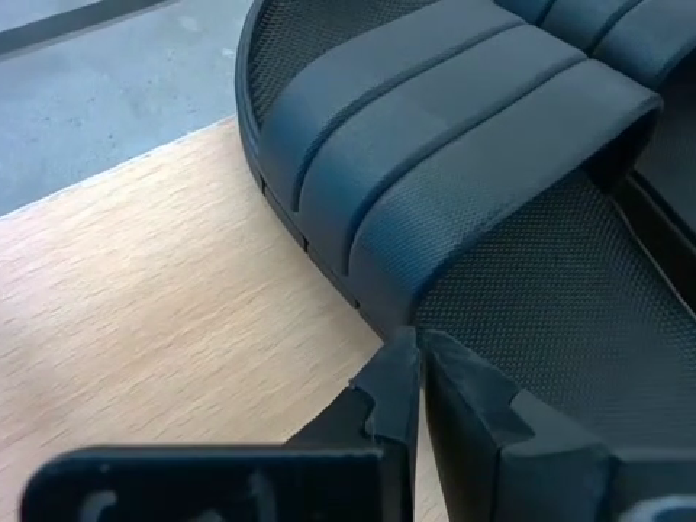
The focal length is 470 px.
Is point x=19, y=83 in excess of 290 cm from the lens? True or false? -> False.
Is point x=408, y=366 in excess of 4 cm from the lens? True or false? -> True.
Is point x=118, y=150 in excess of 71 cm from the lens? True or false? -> True.
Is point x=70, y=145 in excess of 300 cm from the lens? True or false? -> False.
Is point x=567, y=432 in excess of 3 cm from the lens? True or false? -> True.
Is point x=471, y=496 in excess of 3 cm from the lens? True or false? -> True.
